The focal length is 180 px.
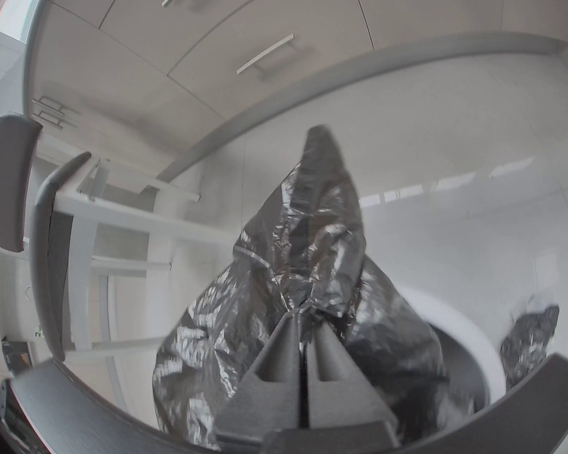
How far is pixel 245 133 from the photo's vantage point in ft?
2.044

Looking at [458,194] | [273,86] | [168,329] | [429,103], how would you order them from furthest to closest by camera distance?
1. [168,329]
2. [273,86]
3. [429,103]
4. [458,194]

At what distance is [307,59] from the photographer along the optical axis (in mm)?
319

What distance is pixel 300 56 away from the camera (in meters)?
0.313

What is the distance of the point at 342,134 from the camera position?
406mm

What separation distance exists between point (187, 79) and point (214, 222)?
0.434 m

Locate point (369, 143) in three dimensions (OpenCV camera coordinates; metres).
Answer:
(0.194, -0.190, 0.363)

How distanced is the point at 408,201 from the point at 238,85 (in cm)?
48.4

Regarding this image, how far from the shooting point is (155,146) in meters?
0.566

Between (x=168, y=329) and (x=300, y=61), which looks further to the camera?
(x=168, y=329)

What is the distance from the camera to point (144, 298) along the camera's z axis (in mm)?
861

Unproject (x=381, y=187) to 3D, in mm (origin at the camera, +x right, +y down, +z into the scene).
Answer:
(198, -79, 334)

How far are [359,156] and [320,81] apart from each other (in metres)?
0.269

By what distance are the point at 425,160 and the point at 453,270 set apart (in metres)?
0.220

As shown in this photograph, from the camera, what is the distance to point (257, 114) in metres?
0.550

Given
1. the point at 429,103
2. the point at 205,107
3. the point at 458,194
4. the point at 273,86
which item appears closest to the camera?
the point at 458,194

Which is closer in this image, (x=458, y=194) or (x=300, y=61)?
(x=458, y=194)

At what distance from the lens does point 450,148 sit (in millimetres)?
262

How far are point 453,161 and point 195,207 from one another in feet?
2.685

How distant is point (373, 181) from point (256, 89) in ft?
1.234

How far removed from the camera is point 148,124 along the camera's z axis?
461 millimetres

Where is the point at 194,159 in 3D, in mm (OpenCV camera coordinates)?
(-417, -303, 771)

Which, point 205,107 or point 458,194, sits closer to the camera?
point 458,194
